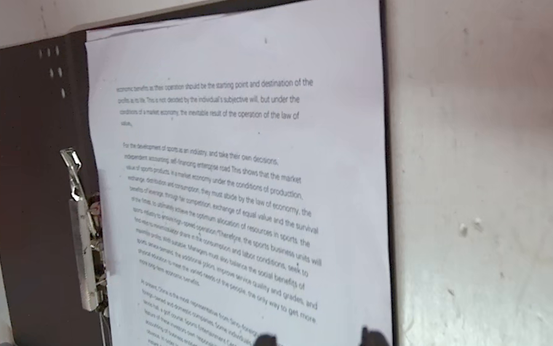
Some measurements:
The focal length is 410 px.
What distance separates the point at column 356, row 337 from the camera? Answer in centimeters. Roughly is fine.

18 cm.

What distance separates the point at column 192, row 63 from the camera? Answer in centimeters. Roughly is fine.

21 cm.

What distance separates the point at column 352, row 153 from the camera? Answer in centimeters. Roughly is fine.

16 cm.

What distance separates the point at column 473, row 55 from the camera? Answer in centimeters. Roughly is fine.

12 cm.

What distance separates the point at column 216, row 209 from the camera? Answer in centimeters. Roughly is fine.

23 cm.

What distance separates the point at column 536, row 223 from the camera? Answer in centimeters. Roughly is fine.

12 cm.

